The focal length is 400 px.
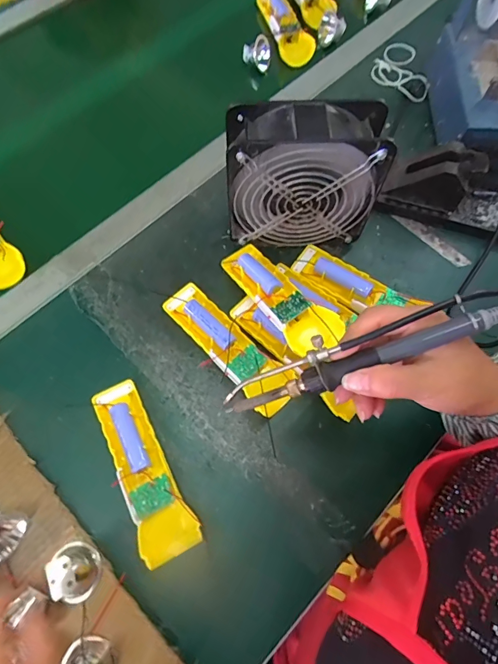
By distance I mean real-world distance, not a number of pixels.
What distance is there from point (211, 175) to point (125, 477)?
0.362 m

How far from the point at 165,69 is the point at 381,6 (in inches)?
30.04

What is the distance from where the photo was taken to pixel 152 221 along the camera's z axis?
0.487 m

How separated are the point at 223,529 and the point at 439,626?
8.23 inches

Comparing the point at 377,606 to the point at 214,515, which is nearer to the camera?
the point at 377,606

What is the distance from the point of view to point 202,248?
0.470 meters

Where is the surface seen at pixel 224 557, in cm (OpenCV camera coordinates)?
(-2.2, 20.4, 35.9)

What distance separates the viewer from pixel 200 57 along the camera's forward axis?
3.697 ft

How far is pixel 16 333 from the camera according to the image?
0.426 metres

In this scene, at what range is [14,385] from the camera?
0.401 metres

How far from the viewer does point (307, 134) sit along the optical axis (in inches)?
13.25

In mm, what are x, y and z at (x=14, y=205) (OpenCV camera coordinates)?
(-766, -413, 1295)

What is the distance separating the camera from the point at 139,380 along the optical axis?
16.05 inches

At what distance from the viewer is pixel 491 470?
0.847 ft

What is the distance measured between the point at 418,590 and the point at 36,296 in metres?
0.436

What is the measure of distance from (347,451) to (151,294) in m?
0.266

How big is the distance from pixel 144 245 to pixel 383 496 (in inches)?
14.61

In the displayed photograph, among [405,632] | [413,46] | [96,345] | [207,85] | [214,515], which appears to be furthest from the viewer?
[207,85]

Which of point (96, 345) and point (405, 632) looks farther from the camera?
point (96, 345)

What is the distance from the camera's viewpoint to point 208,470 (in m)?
0.376

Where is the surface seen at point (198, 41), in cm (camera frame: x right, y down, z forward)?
(-13.7, -78.7, 108.1)

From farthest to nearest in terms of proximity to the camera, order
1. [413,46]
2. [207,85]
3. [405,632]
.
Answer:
[207,85] > [413,46] > [405,632]

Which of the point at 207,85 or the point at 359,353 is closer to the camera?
the point at 359,353
